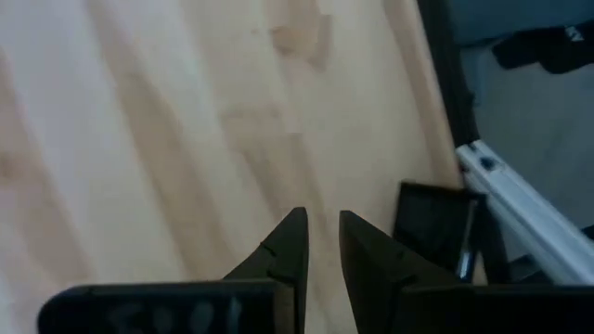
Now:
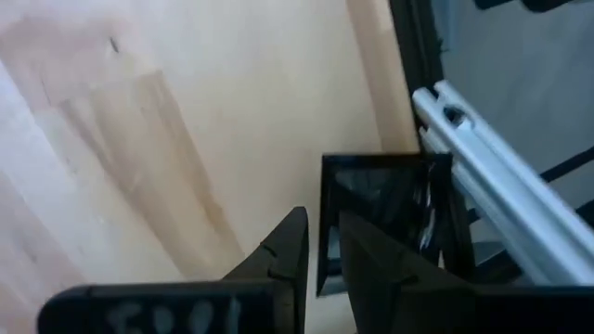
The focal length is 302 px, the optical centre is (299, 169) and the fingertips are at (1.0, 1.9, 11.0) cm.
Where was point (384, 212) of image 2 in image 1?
[438, 232]
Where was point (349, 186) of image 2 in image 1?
[414, 207]
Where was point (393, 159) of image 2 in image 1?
[444, 191]
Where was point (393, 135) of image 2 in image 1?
[443, 174]
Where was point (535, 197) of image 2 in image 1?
[553, 221]
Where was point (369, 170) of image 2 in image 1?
[428, 196]
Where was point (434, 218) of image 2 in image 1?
[476, 240]
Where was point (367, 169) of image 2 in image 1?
[426, 195]
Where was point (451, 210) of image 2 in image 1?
[489, 234]
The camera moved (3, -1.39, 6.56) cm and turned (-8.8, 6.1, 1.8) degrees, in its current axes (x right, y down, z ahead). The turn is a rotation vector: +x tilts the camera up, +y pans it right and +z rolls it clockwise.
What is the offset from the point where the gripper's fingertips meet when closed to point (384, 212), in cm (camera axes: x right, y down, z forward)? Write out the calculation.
In image 1: (438, 232)
Lens distortion: small
Without the rotation = (438, 232) rotated by (8.8, -6.1, -1.8) degrees = (400, 179)
Parallax in y = 179 - 212 = -33 px
Pixels from centre = 179 - 169 = 10 px
Depth = (focal length * move down - pixels from centre * move ahead) / parallax = (302 * (-1.39) - 10 * 6.56) / (-33) = (-419.78 - 65.6) / (-33) = -485.38 / (-33) = 14.7 cm
Right of the camera = (x - centre x) * depth / focal length = (384 - 299) * 14.7 / 302 = 4.1 cm
Down from the camera = (y - centre y) * depth / focal length = (212 - 169) * 14.7 / 302 = 2.1 cm
Offset = (right, down, depth) - fingertips = (4.1, 2.1, 14.7) - (1.0, 1.9, 11.0) = (3.1, 0.2, 3.7) cm
If I closed now, would that point be between the fingertips? no
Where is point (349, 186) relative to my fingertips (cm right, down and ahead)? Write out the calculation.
In image 1: (414, 207)
Lens distortion: small
Without the rotation = (414, 207) rotated by (8.8, -6.1, -1.8) degrees = (378, 157)
Parallax in x = 378 - 349 = 29 px
Pixels from centre = 378 - 299 = 79 px
Depth = (focal length * move right - pixels from centre * move ahead) / parallax = (302 * 3 - 79 * 6.56) / 29 = (906 - 518.24) / 29 = 387.76 / 29 = 13.4 cm
Right of the camera = (x - centre x) * depth / focal length = (349 - 299) * 13.4 / 302 = 2.2 cm
Down from the camera = (y - centre y) * depth / focal length = (186 - 169) * 13.4 / 302 = 0.8 cm
Offset = (right, down, depth) - fingertips = (2.2, 0.8, 13.4) - (1.0, 1.9, 11.0) = (1.2, -1.1, 2.4) cm
If I closed now, would that point be between the fingertips? no
